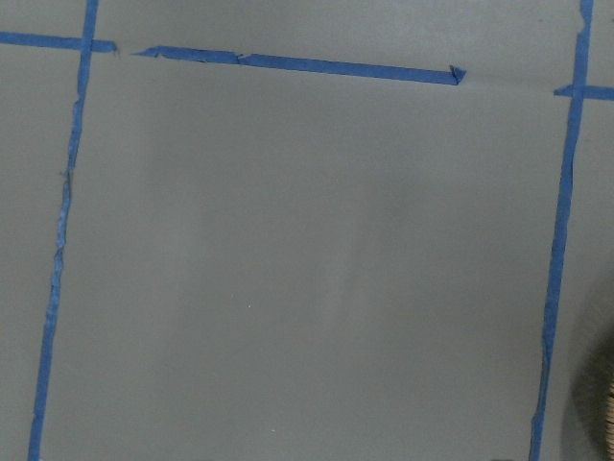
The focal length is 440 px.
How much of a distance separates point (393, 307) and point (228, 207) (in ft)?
0.50

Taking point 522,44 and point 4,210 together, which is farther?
point 4,210

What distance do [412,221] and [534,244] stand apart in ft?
0.31

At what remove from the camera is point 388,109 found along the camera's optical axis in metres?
0.35

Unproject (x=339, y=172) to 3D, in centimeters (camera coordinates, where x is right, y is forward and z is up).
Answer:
(2.5, 35.3, 4.5)

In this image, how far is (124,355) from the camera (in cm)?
36.3

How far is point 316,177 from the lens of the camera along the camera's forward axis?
354mm

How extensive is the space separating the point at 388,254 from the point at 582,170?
16.2cm

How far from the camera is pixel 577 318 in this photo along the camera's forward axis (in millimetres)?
339

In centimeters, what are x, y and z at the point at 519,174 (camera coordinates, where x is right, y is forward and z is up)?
(16.4, 34.4, 4.2)

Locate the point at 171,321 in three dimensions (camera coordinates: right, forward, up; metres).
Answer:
(-0.111, 0.361, -0.075)

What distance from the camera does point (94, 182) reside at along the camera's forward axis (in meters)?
0.37

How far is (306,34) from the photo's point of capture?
0.36m

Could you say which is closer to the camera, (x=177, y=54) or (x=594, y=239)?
(x=594, y=239)

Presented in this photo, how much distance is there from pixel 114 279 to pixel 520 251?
12.77 inches

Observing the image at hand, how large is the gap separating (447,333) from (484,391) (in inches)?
2.04

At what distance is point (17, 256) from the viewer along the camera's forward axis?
14.54 inches

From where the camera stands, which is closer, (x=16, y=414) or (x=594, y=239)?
(x=594, y=239)

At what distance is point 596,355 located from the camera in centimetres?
33.7

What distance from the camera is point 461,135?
0.35m

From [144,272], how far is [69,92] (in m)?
0.16
